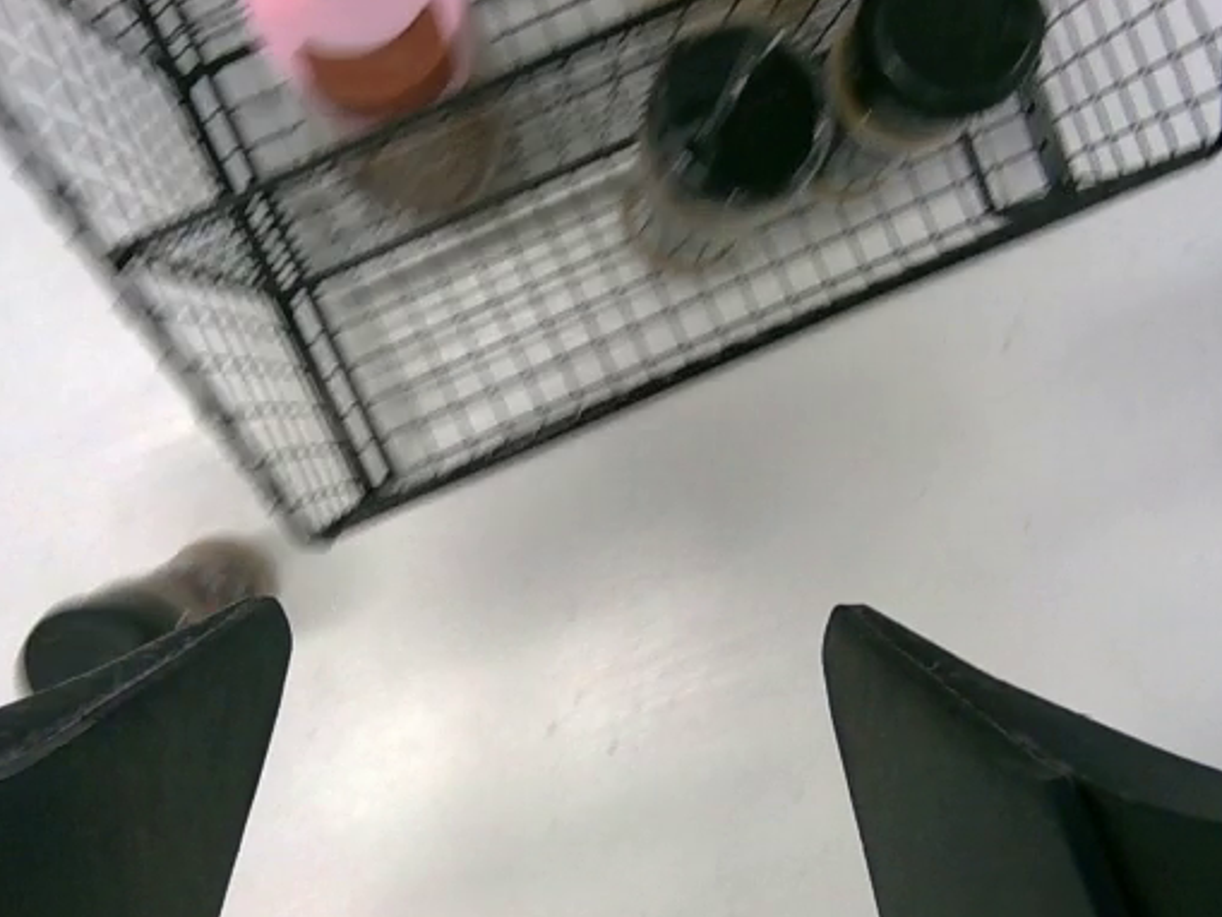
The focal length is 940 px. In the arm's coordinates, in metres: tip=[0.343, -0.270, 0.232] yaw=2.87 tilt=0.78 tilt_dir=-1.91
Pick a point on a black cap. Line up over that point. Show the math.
Black cap: pixel (949, 22)
Where the gripper would land: (543, 499)
Gap right in the picture: about 0.089 m
Gap up in the picture: about 0.119 m
Picture right, in the arm's axes = (cos(yaw), sin(yaw)) = (cos(2.87), sin(2.87)) = (-0.963, 0.268)
Picture up, in the arm's axes = (-sin(yaw), cos(yaw)) = (-0.268, -0.963)
Move = gap right * picture right + gap up * picture up = 0.089 * (-0.963, 0.268) + 0.119 * (-0.268, -0.963) = (-0.118, -0.091) m
Goal = tip + move = (0.343, -0.270) + (-0.118, -0.091) = (0.225, -0.361) m
Length of the move = sqrt((-0.118)^2 + (-0.091)^2) = 0.149 m
Lined up to begin with (within 0.02 m)? 0.149 >= 0.02, so no
